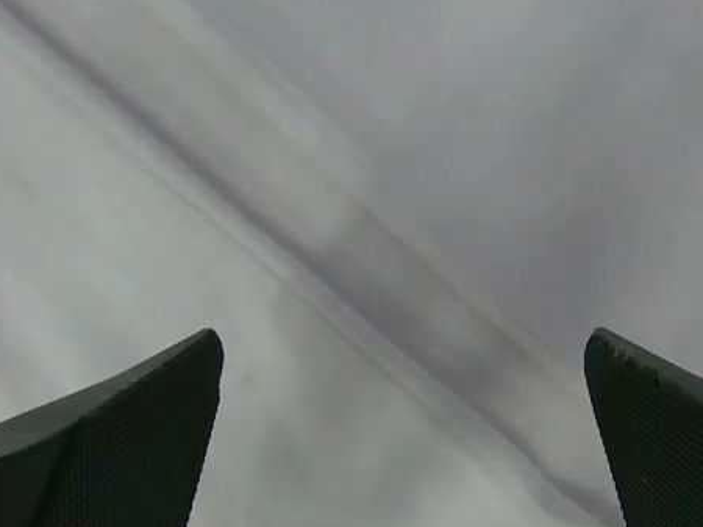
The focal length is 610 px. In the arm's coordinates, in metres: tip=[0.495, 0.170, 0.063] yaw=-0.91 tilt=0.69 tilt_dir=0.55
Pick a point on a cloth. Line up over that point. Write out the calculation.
Cloth: at (400, 139)
Going straight down, the gripper lands at: (393, 308)
Offset right in the image ≈ 0.002 m
Offset up in the image ≈ 0.052 m
Image right, in the arm's axes = (cos(yaw), sin(yaw)) = (cos(-0.91), sin(-0.91)) = (0.614, -0.790)
Image up, in the arm's axes = (-sin(yaw), cos(yaw)) = (0.790, 0.614)
Move = offset right × image right + offset up × image up = 0.002 × (0.614, -0.790) + 0.052 × (0.790, 0.614) = (0.042, 0.030) m
New position = tip + move = (0.495, 0.170) + (0.042, 0.030) = (0.537, 0.200) m
Distance to move = √(0.042² + 0.030²) = 0.052 m
Lined up before moving (within 0.02 m)? 0.052 ≥ 0.02, so no
